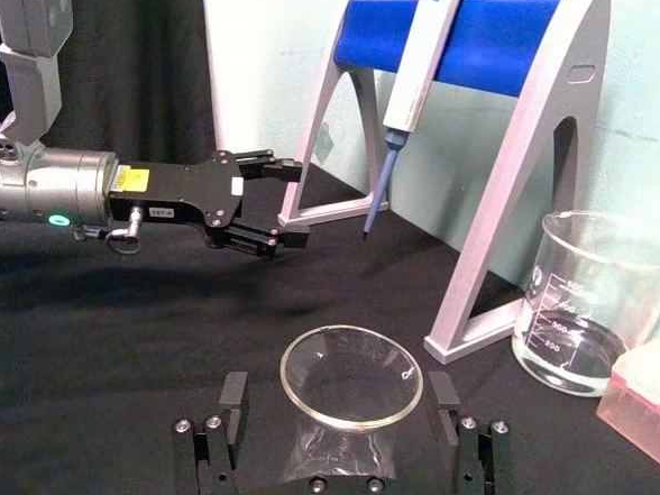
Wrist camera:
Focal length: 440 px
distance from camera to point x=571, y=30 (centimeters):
27.6
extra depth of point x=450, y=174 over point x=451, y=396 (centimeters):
38.4
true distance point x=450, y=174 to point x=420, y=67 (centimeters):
19.6
